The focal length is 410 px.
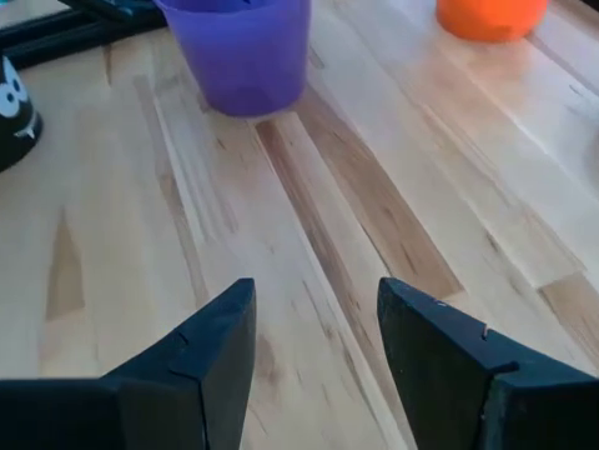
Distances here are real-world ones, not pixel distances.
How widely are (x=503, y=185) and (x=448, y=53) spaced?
7.21 inches

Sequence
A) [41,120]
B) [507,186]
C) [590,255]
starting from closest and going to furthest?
[590,255] → [507,186] → [41,120]

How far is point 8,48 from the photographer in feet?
1.623

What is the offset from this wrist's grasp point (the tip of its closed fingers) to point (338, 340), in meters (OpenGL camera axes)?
(0.021, -0.062, -0.173)

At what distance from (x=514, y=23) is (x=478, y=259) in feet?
0.922

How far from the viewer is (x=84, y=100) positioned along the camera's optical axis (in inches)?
17.45

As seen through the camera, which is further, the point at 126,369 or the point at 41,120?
the point at 41,120

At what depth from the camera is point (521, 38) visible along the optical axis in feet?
1.473

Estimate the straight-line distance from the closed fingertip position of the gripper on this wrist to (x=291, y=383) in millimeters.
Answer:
183

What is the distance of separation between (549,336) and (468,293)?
5.7cm

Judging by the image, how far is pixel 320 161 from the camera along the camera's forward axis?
37.2 cm

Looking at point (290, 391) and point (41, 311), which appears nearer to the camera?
point (290, 391)

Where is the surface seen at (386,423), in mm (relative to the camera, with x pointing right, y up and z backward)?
(54, -124, -254)

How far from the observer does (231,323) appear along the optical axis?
0.076m

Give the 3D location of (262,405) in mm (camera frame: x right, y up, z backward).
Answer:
(-24, -118, -263)

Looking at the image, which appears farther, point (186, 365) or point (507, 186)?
point (507, 186)

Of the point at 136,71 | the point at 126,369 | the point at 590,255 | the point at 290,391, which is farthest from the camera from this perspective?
the point at 136,71

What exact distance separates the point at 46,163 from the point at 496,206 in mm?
421

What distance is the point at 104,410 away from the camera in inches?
1.34

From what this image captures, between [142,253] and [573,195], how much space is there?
1.168ft

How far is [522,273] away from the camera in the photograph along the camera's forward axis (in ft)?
0.990

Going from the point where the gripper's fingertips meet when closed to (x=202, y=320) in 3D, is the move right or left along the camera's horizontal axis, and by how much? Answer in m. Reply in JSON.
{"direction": "left", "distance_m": 0.025}

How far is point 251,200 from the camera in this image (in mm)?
354

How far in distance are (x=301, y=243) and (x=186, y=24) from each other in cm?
20.0

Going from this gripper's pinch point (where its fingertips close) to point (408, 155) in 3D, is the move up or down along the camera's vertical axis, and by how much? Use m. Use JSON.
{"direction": "up", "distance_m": 0.081}

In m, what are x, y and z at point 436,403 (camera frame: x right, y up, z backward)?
(0.025, -0.033, -0.075)

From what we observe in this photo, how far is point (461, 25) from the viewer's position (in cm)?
44.7
